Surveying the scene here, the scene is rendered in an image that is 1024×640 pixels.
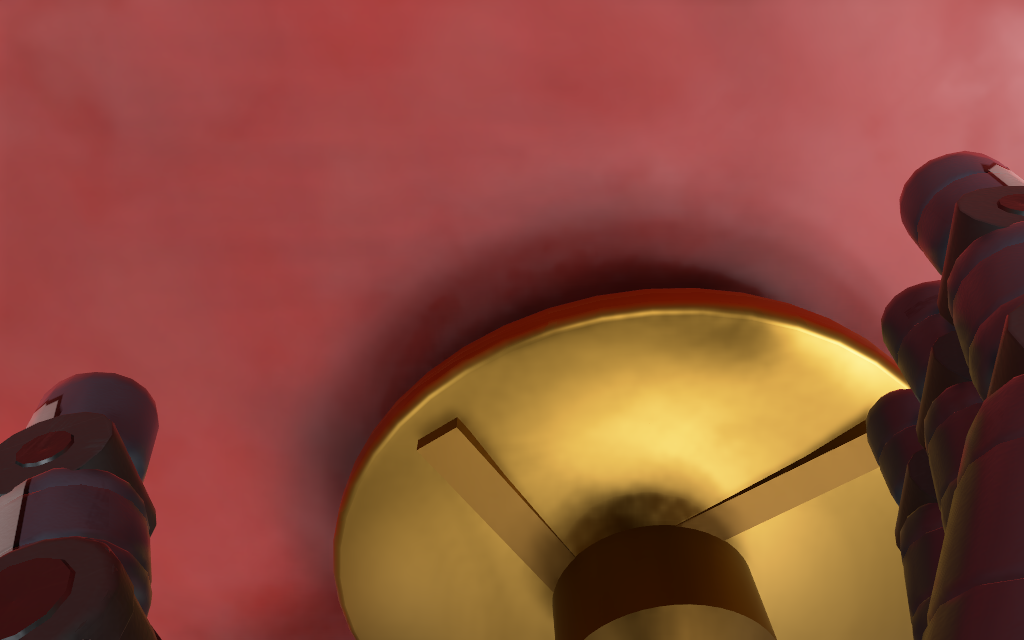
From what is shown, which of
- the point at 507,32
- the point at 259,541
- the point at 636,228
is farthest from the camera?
the point at 259,541

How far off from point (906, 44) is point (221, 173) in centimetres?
16.1

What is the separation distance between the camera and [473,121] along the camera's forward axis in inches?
6.78

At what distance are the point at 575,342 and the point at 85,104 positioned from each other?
0.12 metres

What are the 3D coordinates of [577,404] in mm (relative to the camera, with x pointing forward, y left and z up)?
(177, -16, -20)

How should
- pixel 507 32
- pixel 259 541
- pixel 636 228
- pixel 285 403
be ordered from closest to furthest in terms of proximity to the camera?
pixel 507 32 < pixel 636 228 < pixel 285 403 < pixel 259 541

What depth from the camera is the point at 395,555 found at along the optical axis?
7.88 inches

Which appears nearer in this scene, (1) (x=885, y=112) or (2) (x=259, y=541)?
(1) (x=885, y=112)

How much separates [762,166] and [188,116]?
0.14 metres

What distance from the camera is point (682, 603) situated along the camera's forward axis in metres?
0.17

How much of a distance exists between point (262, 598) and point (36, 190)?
0.481 feet

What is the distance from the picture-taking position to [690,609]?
0.17 m

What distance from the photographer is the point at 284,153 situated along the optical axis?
6.89 inches

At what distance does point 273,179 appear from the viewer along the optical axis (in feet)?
0.58

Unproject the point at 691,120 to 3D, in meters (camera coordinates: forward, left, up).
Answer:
(0.173, -0.042, 0.047)

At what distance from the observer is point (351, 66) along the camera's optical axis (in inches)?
6.52

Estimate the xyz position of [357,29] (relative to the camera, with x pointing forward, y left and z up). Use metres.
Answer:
(0.162, 0.034, 0.064)

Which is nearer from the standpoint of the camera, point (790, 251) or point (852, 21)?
point (852, 21)

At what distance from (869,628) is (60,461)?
8.51 inches

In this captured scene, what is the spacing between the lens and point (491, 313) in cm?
19.7

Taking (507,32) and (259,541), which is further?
(259,541)

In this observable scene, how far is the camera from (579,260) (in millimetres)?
190

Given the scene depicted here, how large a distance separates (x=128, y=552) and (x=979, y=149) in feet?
0.64
